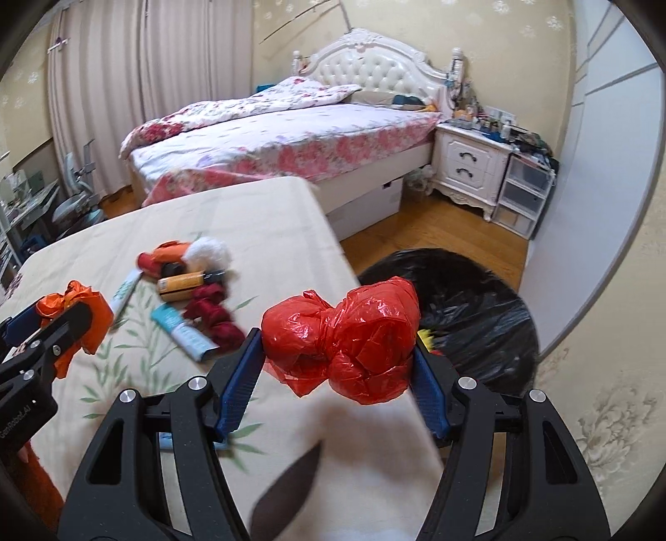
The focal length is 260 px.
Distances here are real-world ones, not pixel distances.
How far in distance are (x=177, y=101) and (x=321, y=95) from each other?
1715mm

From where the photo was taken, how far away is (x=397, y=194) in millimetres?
1473

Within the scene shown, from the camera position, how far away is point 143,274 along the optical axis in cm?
24.7

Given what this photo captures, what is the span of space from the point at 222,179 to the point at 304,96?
5.323 ft

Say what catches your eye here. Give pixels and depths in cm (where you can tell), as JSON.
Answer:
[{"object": "red bag", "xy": [346, 341], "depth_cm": 9.6}, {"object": "black bin liner", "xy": [479, 308], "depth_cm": 34.6}, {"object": "orange bag", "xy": [99, 320]}]

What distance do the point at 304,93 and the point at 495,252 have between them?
188.3 centimetres

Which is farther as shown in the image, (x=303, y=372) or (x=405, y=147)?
(x=405, y=147)

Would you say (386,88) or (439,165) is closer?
(439,165)

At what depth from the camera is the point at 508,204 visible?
1.412 metres

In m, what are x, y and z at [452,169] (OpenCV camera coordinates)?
(0.810, -0.675, 1.538)

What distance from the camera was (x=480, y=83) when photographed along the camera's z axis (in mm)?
1343

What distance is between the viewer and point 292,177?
43.1cm

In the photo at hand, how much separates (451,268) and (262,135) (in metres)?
0.772

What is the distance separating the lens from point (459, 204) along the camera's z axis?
1.702 metres

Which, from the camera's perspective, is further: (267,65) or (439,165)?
(267,65)

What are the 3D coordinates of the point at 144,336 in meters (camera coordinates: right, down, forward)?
(-0.176, 0.063, 0.184)

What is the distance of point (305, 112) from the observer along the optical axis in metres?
1.276

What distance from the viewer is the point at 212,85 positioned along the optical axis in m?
2.147
